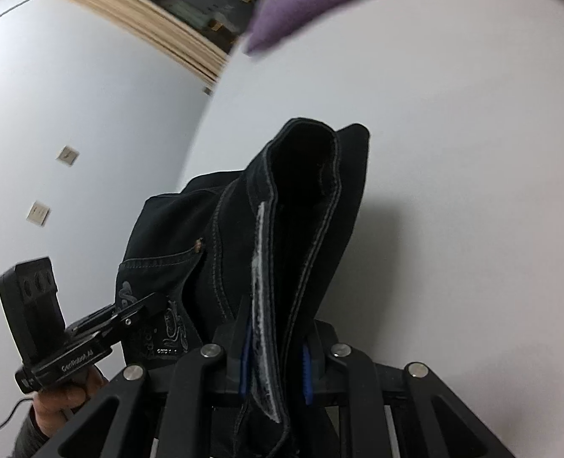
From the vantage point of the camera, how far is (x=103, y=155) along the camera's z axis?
1227mm

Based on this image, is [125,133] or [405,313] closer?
[405,313]

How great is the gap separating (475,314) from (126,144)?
177.9 cm

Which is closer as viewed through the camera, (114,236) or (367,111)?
(367,111)

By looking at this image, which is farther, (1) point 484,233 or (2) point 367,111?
(2) point 367,111

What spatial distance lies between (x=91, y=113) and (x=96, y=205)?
2.111 feet

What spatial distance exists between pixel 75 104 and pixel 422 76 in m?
1.789

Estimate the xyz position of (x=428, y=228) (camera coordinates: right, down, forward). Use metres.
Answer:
(0.116, -0.001, 0.182)

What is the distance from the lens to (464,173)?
17.4 centimetres

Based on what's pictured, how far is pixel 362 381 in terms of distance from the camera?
2.57 inches

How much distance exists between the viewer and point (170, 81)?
1824 millimetres

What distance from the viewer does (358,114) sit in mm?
292

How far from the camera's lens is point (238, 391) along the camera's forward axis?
6.7 cm

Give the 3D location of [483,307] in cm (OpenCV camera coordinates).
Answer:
(13.3, 5.1, 12.6)

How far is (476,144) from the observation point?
17.1 cm

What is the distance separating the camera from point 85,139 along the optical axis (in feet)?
3.725

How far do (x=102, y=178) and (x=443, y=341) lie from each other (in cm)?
158.6

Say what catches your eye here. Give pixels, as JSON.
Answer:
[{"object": "white wall", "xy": [40, 132]}, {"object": "label", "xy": [262, 279]}]
